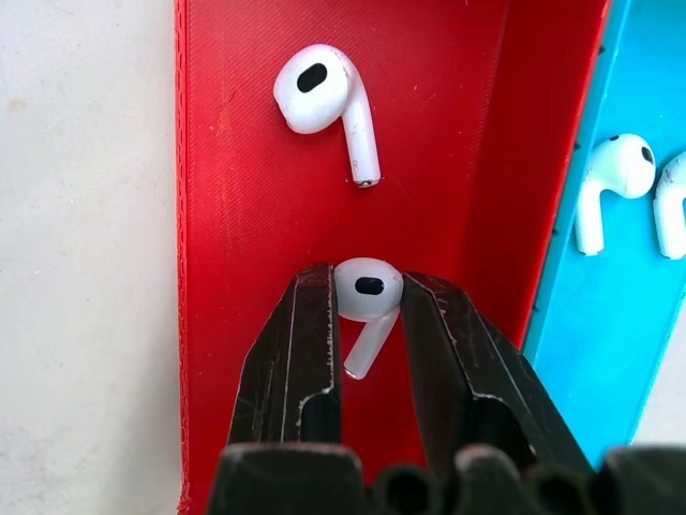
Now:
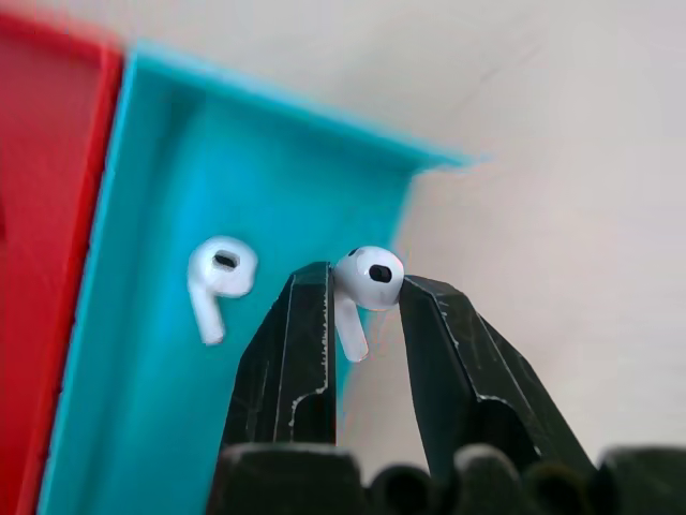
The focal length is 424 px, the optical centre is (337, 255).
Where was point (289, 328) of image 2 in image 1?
on the gripper
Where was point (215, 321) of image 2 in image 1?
[598, 216]
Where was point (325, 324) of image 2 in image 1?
on the gripper
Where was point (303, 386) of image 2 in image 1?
on the gripper
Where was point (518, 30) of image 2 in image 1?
out of view
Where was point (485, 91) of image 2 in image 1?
out of view
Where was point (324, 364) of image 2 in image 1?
on the gripper
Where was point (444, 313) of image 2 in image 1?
on the gripper
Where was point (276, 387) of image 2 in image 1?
on the gripper
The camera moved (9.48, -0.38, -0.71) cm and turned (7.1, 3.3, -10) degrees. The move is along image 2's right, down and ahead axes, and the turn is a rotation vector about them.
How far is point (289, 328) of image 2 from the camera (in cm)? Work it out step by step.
In image 1: it moves with the camera, so can't triangulate
Depth ≈ 7.1 cm
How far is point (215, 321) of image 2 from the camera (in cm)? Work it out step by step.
In image 1: (598, 216)
Lens distortion: small
Corrected for the turn = (598, 216) rotated by (-7.1, -3.3, 10) degrees = (564, 311)
Shift in x = 564 − 215 = 349 px
Pixels from centre = 564 − 337 = 227 px
Depth = (focal length × move right − pixels from centre × move ahead) / shift = (424 × 9.48 − 227 × (-0.71)) / 349 = (4019.52 − (-161.17)) / 349 = 4180.69 / 349 = 12.0 cm
